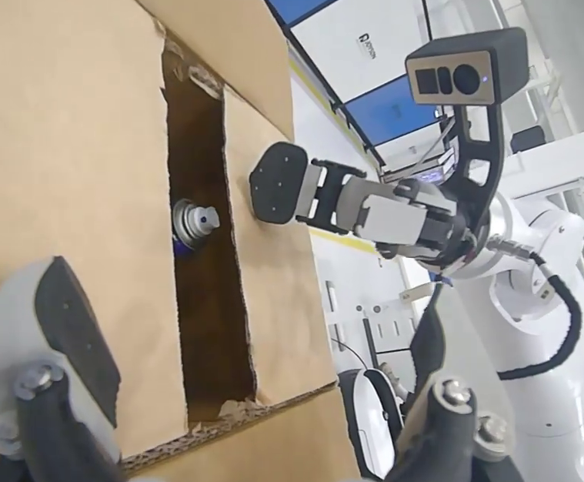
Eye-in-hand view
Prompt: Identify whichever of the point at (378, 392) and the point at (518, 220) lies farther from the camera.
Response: I'd go with the point at (378, 392).

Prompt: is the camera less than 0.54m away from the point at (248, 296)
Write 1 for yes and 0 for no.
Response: 1

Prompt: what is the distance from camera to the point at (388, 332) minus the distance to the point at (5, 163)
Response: It's 2.921m deeper.

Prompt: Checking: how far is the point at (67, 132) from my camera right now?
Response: Approximately 0.139m.

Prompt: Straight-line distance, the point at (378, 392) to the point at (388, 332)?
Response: Approximately 1.139m.

